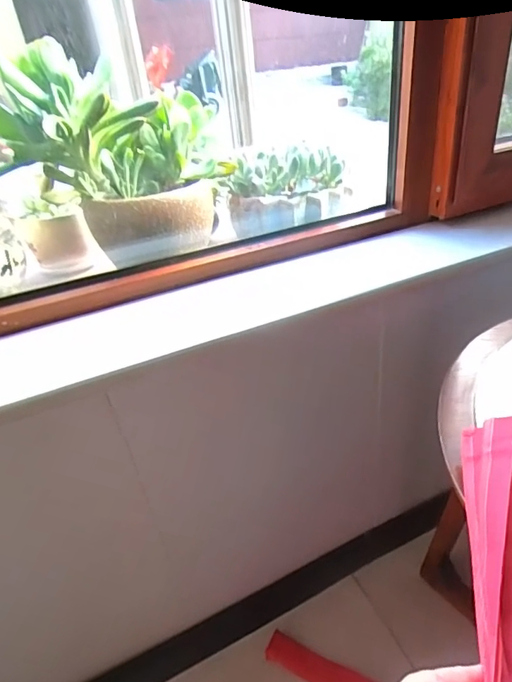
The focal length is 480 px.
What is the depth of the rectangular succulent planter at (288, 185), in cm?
80.9
